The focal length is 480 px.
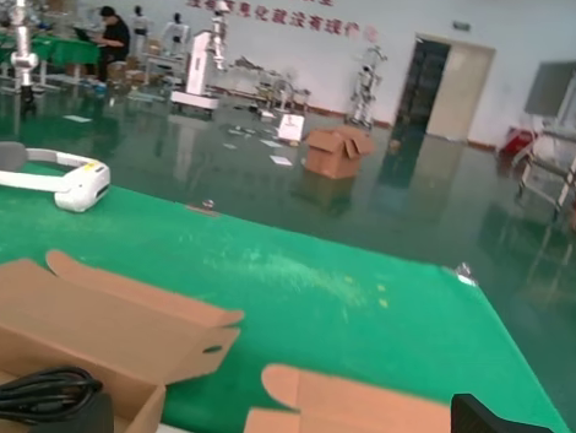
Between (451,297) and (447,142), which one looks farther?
(447,142)

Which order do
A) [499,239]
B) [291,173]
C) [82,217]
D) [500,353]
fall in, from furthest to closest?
[291,173], [499,239], [82,217], [500,353]

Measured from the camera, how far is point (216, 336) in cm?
58.8

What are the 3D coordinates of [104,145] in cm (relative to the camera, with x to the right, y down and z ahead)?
(-162.6, -63.1, 415.2)

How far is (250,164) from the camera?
4536mm

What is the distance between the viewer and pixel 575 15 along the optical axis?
622.1 centimetres

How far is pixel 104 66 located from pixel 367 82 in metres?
3.732

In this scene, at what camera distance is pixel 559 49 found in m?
6.305

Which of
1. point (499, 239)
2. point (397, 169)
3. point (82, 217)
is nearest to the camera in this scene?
point (82, 217)

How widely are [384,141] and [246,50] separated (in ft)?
7.644

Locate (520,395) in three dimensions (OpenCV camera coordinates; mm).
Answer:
(302, 234, 644)

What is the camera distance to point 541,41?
632.1cm

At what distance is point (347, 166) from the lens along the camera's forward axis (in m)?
4.441

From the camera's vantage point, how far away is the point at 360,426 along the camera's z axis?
41.6 centimetres

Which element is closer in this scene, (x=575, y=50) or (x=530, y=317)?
(x=530, y=317)

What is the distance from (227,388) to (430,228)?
11.641ft

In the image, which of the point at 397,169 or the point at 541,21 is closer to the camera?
the point at 397,169

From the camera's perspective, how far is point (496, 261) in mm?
3534

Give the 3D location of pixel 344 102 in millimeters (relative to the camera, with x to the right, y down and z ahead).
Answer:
(793, -1607, 6826)

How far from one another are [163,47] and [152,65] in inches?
12.47

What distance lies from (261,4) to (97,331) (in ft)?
22.384

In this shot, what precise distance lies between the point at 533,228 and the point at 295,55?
3.912 m

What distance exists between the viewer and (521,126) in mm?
6555
